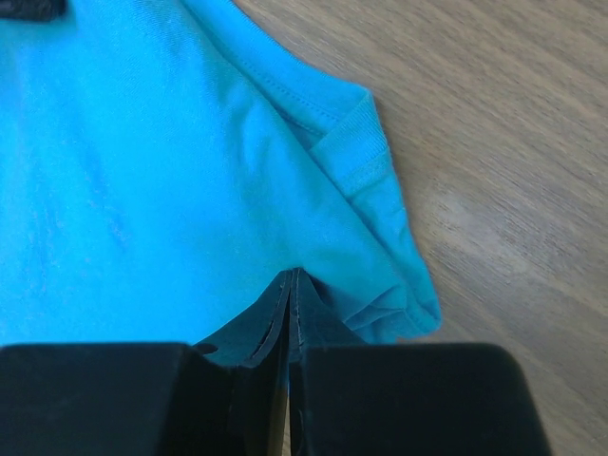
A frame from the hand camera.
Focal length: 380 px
> Give me the range from the camera to the surface at [585, 344]. Report lengths in cm.
13.8
> the surface at [190, 117] further than 10 cm from cam
Return a boolean.
True
> how far is the surface at [31, 159] from the surface at [433, 311] in real life
Report lengths in cm.
17.8
> The surface at [31, 159] or the surface at [566, 284]: which one is farther away from the camera?
surface at [31, 159]
> How far does the camera sit from the surface at [562, 272] in cm?
13.6
> Checking: how far is the surface at [433, 311] from my camera right now in cm?
14.4
